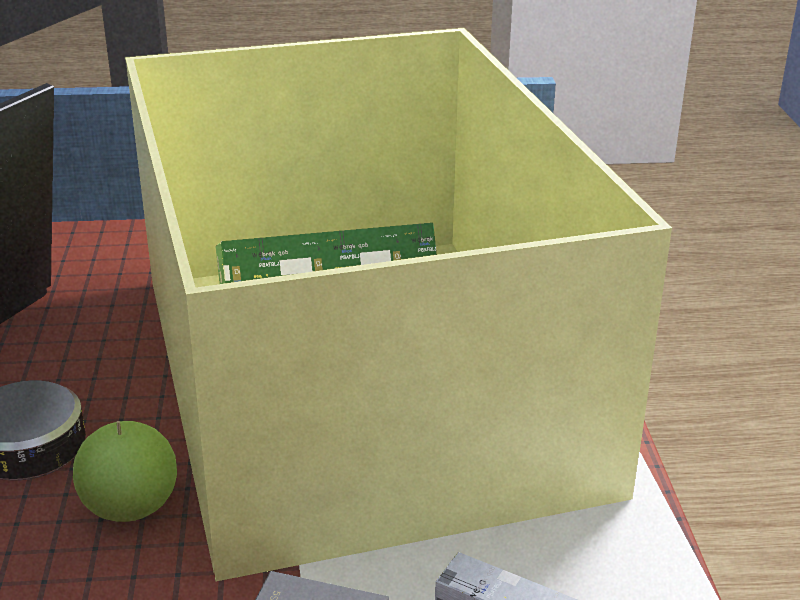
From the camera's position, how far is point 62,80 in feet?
12.133

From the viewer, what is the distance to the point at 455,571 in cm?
67.2

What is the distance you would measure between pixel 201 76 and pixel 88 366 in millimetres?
264

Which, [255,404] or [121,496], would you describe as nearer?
[255,404]

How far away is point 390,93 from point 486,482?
416 millimetres

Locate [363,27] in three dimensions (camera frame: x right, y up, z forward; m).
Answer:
(-0.130, 0.973, 4.168)

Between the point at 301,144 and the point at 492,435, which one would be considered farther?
the point at 301,144

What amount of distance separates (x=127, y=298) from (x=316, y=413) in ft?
1.350

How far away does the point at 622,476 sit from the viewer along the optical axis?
2.701 ft

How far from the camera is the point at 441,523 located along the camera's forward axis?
0.797 meters

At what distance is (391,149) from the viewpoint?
1.086 m

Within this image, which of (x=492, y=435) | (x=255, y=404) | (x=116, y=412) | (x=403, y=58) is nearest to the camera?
(x=255, y=404)

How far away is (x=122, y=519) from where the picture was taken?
0.795 metres

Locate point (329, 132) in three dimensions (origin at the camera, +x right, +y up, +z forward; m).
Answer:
(-0.064, 0.152, 1.060)

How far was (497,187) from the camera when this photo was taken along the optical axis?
1007 millimetres

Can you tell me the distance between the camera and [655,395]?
2269 millimetres

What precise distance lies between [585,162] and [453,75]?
28.0 centimetres

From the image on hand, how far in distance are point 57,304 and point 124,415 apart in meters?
0.191

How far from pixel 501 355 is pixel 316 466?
0.137 metres

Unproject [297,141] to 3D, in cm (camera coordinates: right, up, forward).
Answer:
(-9.3, 14.3, 105.6)

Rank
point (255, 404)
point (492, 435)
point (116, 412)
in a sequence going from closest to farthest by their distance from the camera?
point (255, 404), point (492, 435), point (116, 412)

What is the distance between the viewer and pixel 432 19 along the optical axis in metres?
4.251
